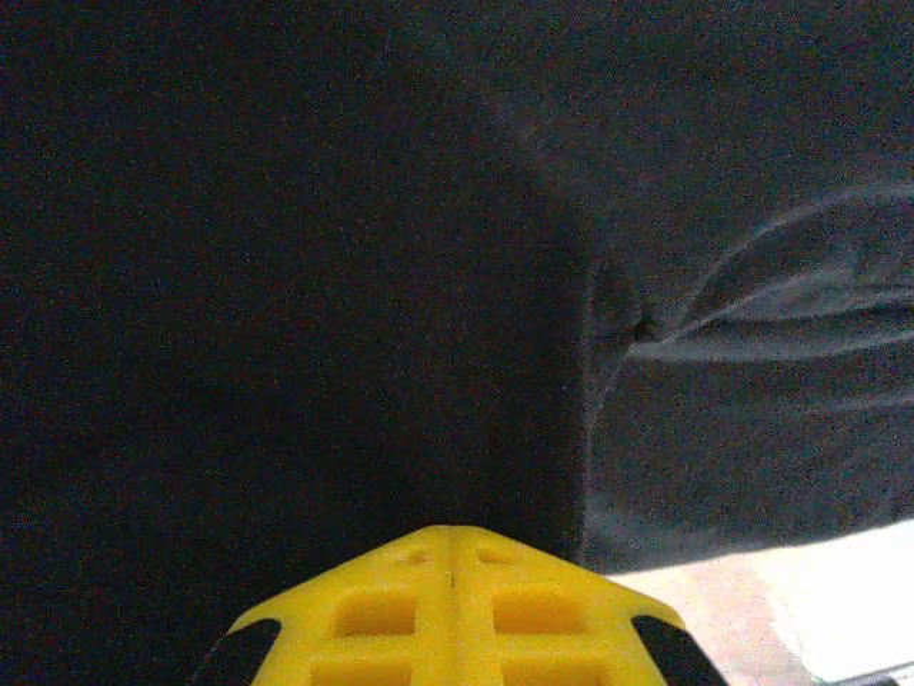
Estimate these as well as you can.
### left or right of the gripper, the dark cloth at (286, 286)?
Left.

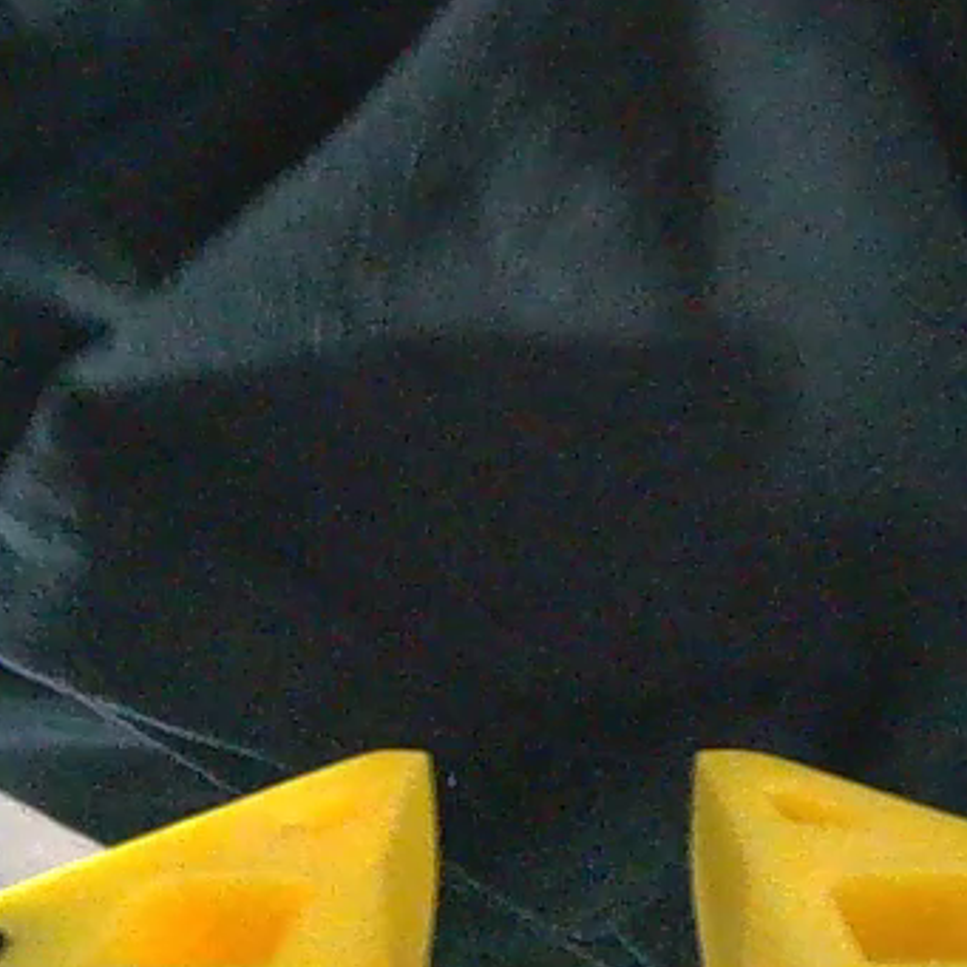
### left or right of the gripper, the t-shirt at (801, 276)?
Right.

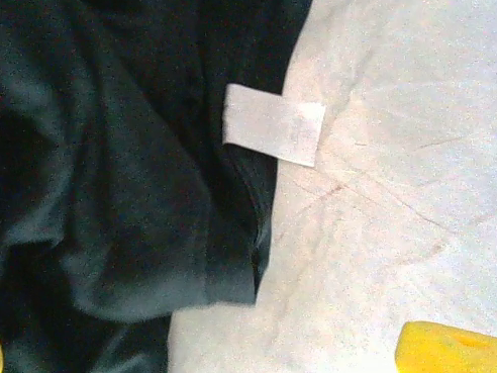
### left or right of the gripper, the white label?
Right.

